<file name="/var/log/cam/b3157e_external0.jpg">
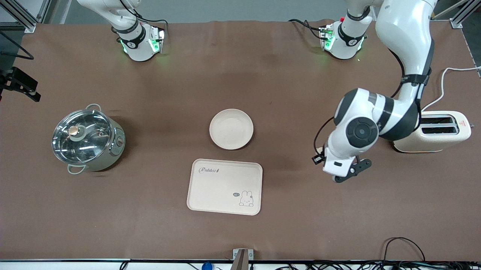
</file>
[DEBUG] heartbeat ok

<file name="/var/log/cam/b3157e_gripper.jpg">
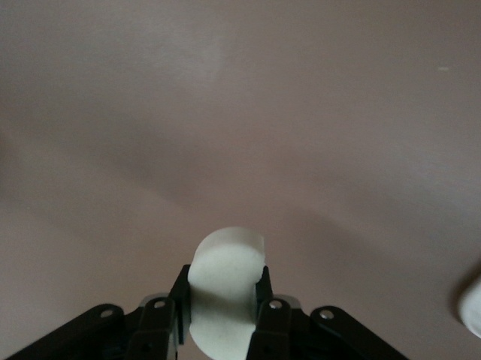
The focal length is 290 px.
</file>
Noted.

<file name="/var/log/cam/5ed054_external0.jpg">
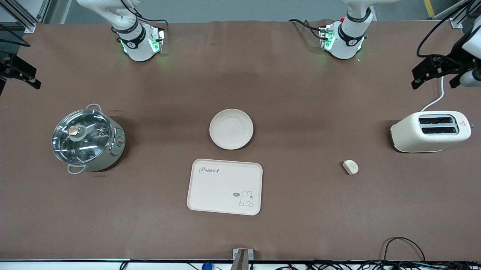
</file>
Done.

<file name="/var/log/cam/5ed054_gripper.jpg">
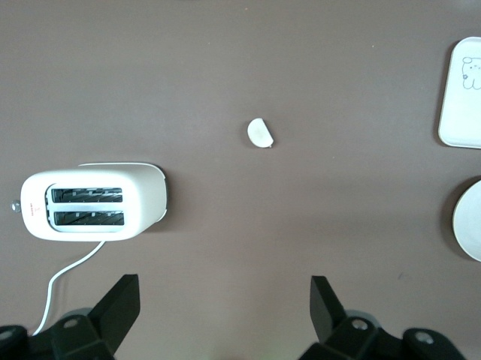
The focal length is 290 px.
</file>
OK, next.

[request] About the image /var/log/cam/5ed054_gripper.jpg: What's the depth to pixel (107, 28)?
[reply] 61.7 centimetres
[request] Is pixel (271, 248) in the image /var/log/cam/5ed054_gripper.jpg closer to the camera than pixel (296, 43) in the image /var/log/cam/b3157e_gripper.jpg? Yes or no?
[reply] no
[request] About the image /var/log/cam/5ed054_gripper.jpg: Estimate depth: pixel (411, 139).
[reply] 62.5 centimetres
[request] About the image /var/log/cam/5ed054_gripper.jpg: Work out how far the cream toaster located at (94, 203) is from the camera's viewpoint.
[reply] 53.2 centimetres
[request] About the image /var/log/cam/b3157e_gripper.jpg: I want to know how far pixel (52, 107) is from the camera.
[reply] 32.9 centimetres
